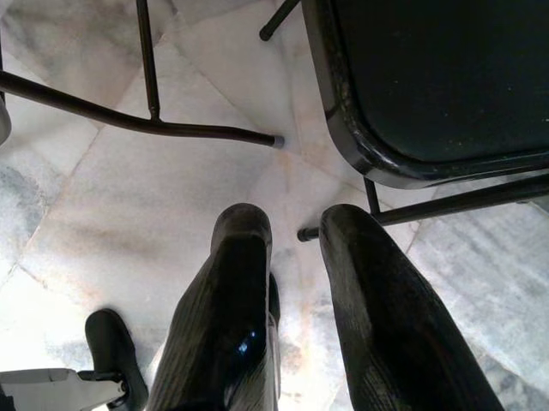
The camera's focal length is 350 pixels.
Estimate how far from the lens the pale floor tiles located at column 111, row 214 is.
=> 655 mm.
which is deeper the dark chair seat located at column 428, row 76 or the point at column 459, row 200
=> The point at column 459, row 200.
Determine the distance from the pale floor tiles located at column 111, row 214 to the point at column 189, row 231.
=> 154 mm.
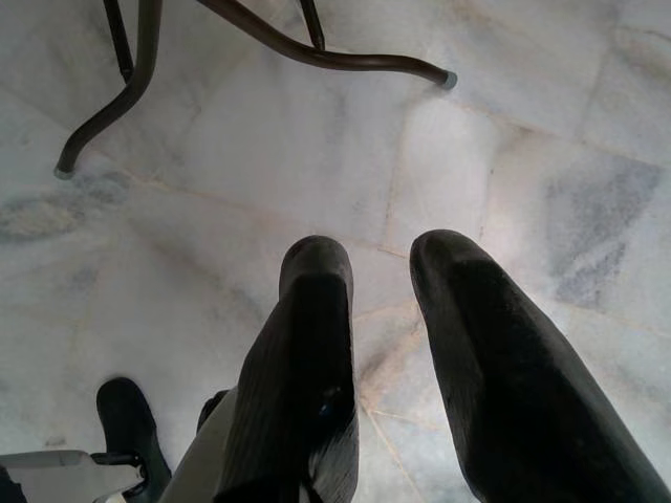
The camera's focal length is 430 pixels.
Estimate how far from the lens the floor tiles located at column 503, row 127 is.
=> 673 mm.
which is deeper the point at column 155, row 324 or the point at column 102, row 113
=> The point at column 155, row 324.
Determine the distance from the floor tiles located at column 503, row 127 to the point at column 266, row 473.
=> 692 mm.
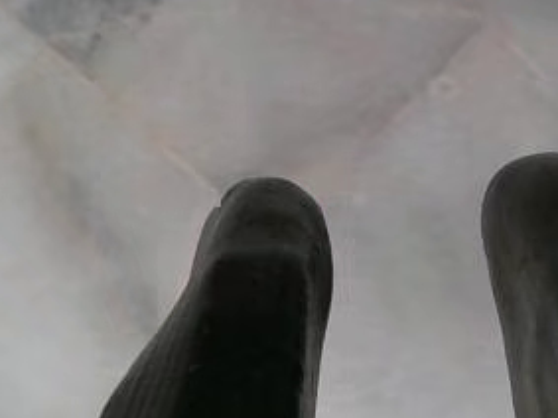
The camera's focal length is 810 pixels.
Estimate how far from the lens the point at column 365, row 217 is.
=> 636 mm.
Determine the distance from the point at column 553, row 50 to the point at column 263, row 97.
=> 231 mm.
